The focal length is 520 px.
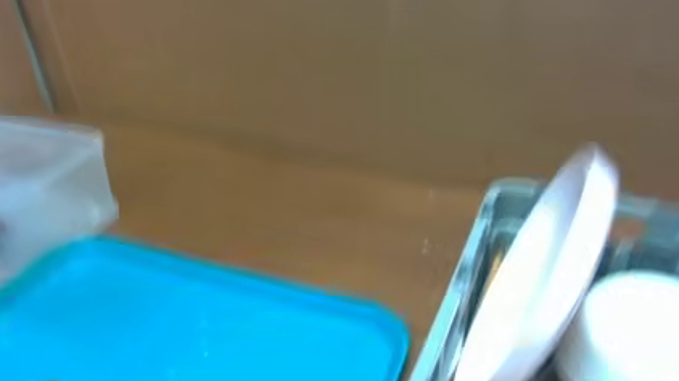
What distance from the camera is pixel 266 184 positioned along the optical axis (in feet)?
2.387

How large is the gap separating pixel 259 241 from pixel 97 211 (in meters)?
0.210

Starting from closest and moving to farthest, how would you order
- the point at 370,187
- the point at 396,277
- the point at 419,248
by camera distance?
the point at 396,277
the point at 419,248
the point at 370,187

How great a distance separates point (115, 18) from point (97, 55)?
3.65 inches

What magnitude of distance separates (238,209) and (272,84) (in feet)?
0.656

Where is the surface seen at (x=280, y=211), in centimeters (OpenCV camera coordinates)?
(-7.5, 2.8, 66.7)

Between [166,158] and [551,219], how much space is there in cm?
59.7

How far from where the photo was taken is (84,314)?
0.500 meters

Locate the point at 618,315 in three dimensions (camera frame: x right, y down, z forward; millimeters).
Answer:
(188, 85, 352)

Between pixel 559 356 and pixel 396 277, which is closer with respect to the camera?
pixel 559 356

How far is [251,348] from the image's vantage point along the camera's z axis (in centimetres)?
45.8

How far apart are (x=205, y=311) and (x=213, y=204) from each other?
211 mm

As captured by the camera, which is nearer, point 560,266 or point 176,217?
point 560,266

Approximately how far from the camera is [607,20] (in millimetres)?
545

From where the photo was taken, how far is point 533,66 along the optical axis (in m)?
0.595

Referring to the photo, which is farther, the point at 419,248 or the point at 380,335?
the point at 419,248

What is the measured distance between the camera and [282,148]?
2.643 feet

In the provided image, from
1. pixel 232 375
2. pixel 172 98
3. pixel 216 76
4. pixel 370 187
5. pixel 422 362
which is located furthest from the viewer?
pixel 172 98

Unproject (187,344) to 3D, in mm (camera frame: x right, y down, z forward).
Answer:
(-139, 141, 463)

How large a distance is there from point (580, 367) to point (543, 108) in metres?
0.346

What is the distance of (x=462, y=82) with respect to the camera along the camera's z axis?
637 millimetres

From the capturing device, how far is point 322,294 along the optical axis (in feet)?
1.654

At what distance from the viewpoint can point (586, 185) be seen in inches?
11.35
